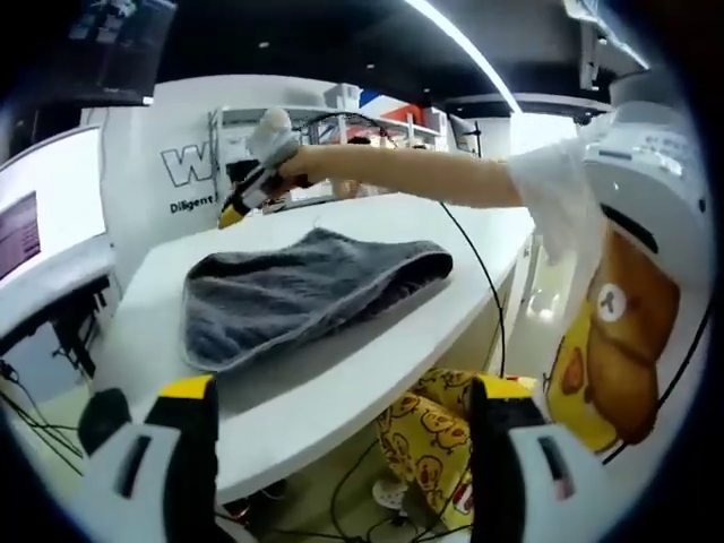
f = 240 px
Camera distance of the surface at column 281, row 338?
17.8 cm
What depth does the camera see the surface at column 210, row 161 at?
238.1 cm
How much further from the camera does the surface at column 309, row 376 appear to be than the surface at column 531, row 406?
12.4 cm
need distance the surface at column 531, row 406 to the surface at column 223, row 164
267.0 cm
